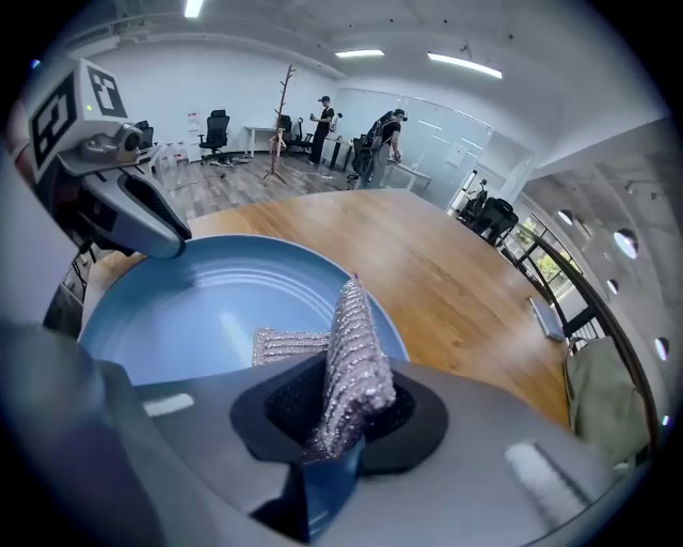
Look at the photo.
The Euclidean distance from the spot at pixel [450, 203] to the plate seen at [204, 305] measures 406.4 cm.
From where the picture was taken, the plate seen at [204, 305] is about 11.5 cm away.
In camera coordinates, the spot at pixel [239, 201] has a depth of 172.6 cm.
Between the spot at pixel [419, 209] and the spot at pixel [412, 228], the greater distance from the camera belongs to the spot at pixel [419, 209].
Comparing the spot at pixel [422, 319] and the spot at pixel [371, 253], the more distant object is the spot at pixel [371, 253].
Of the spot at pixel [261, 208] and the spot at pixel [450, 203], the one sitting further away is the spot at pixel [450, 203].
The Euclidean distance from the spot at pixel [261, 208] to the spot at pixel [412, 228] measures 32.3 cm.
